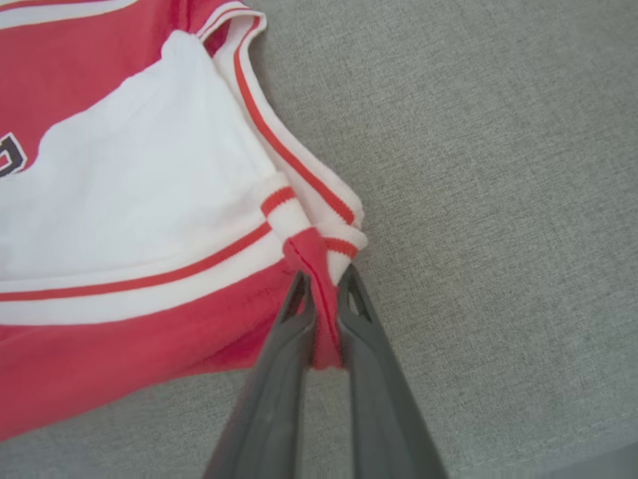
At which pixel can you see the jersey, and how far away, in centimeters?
(111, 199), 15.4 cm

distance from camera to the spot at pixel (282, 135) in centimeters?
15.0

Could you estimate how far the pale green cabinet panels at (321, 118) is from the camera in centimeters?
not in the image

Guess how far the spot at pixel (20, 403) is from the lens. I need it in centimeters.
13.9

